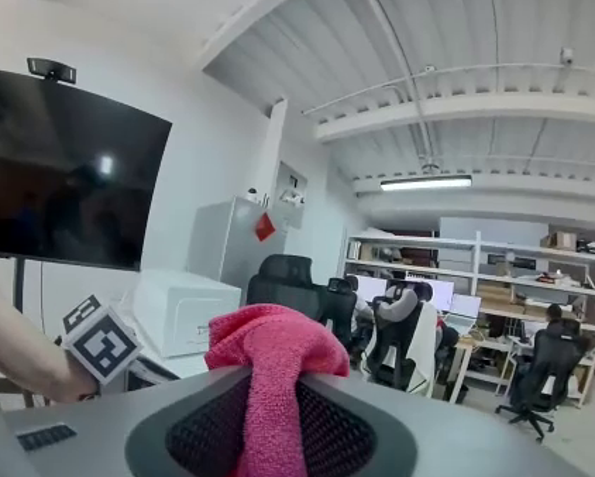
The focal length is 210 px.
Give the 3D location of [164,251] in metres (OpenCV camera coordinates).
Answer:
(-0.995, 0.084, 1.414)

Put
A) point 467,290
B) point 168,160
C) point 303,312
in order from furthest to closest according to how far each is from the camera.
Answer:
1. point 467,290
2. point 168,160
3. point 303,312

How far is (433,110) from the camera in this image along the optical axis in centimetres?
167.5

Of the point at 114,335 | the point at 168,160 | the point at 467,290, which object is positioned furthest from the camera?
the point at 467,290

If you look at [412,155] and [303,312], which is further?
[412,155]

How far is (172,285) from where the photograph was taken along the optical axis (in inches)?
22.97

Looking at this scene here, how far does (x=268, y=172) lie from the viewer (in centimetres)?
201.7

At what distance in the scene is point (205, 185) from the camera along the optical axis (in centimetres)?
167.0

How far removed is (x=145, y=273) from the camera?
75.5cm

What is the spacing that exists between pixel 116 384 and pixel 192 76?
7.263 ft

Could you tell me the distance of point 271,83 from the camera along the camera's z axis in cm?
194.7

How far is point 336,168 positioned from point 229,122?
1.944 m

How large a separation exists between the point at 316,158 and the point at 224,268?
1843 mm

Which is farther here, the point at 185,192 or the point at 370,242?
the point at 370,242

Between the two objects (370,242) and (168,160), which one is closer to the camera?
(168,160)

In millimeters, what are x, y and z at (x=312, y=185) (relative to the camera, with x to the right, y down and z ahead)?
(173, -609, 2441)

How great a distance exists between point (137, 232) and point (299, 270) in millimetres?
841

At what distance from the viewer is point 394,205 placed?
372.6cm

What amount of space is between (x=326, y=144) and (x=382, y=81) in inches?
42.18

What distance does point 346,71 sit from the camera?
1.701m

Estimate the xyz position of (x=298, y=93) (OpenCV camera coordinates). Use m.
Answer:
(0.033, -1.525, 2.057)

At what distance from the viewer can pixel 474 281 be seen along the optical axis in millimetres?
2265

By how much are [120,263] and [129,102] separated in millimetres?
1293
